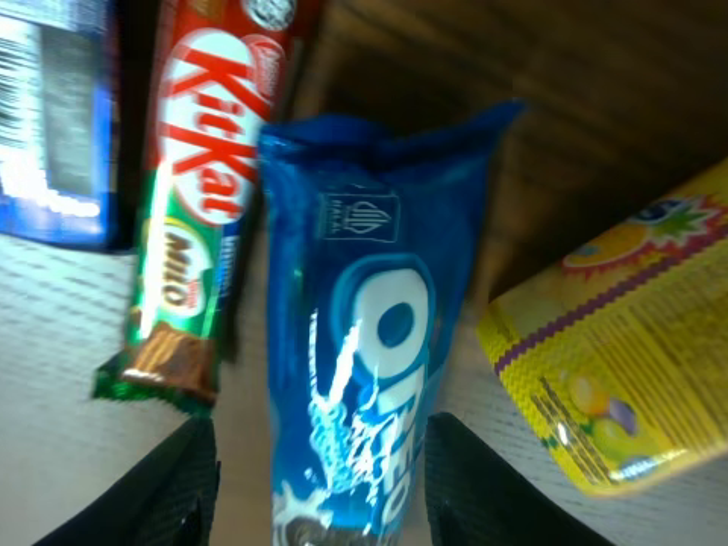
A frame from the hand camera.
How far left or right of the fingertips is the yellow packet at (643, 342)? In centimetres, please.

7.0 cm to the right

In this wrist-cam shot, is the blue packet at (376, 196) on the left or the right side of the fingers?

right

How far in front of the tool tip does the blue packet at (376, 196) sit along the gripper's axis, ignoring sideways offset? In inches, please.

1.0 in

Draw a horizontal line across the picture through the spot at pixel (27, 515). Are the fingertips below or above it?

above

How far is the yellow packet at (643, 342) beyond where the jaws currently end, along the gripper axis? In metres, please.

0.017 m

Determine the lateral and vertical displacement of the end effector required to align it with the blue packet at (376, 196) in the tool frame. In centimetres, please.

1.3 cm to the right, then 4.3 cm up

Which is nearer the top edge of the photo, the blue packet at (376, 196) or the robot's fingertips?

the blue packet at (376, 196)

